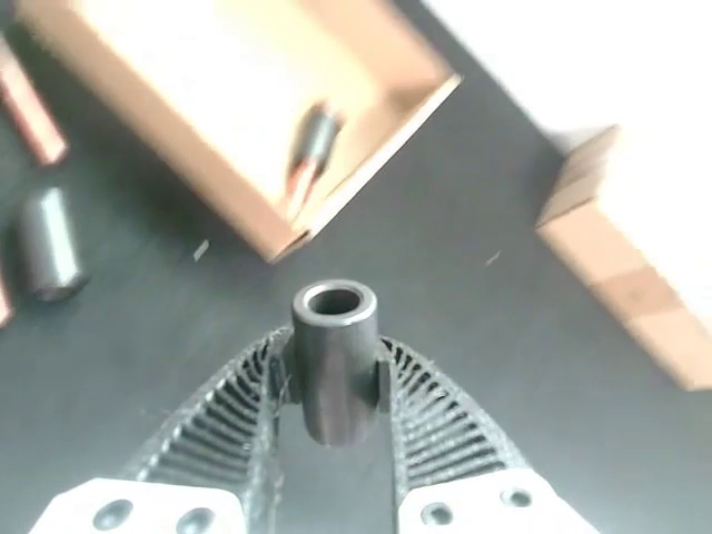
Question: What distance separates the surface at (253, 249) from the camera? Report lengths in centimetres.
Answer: Approximately 24.7 centimetres.

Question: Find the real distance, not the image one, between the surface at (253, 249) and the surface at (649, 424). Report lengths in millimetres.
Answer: Estimated: 318 millimetres.

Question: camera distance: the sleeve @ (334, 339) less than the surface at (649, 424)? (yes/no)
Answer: yes

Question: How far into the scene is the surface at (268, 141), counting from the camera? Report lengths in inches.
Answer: It's roughly 10.3 inches from the lens.

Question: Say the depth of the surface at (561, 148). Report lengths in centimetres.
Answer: I'd estimate 42.1 centimetres.

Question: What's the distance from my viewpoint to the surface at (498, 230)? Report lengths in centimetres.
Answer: I'd say 35.3 centimetres.

